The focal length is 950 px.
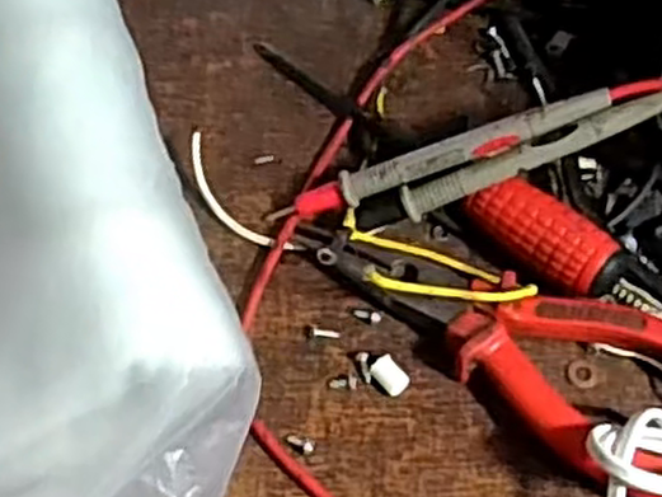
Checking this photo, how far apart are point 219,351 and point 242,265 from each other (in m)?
0.099

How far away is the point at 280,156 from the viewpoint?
35.7 centimetres

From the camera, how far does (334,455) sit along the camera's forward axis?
0.294m

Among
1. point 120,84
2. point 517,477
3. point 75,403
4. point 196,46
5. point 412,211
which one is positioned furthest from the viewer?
point 196,46

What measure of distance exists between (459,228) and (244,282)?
0.257ft

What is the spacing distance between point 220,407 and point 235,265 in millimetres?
98

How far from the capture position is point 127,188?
0.237 m

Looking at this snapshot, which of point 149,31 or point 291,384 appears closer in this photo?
point 291,384

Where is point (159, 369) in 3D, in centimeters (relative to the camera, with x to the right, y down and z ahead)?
(-4.1, 2.9, 22.7)

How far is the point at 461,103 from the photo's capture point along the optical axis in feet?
1.221

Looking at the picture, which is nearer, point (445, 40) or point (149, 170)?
point (149, 170)

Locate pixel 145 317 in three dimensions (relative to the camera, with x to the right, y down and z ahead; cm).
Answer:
(-4.4, 1.6, 22.7)

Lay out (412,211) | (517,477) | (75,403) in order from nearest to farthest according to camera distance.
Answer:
(75,403) < (517,477) < (412,211)

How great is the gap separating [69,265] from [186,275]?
0.092 ft

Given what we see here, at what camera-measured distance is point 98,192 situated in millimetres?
233

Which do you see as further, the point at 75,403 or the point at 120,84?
the point at 120,84

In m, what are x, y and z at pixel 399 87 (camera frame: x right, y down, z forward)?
(0.027, -0.065, 0.378)

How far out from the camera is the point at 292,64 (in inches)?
15.13

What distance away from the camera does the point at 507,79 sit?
14.84 inches

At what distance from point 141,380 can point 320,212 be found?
0.126 meters

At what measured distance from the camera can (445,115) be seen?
0.368m

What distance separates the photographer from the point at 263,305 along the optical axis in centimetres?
32.2
